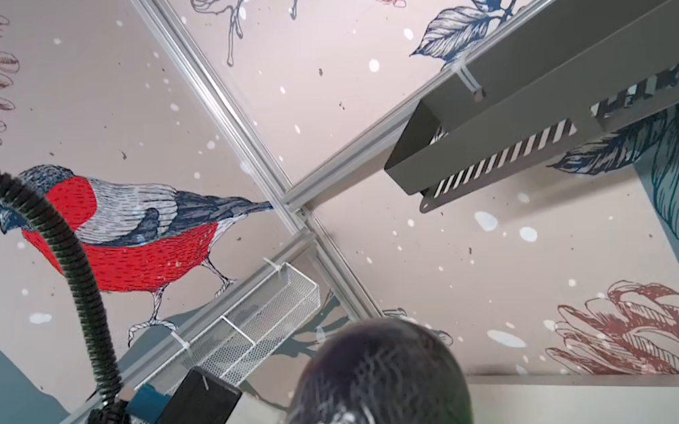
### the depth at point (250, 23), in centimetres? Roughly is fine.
74 centimetres.

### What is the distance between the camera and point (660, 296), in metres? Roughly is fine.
It's about 0.50 metres away.

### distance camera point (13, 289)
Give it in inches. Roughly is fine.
Point (13, 289) sits about 26 inches away.

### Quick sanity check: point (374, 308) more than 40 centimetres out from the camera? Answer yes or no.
Yes.

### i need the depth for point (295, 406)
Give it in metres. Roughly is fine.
0.09 metres.

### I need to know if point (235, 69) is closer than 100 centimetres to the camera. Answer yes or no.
Yes.

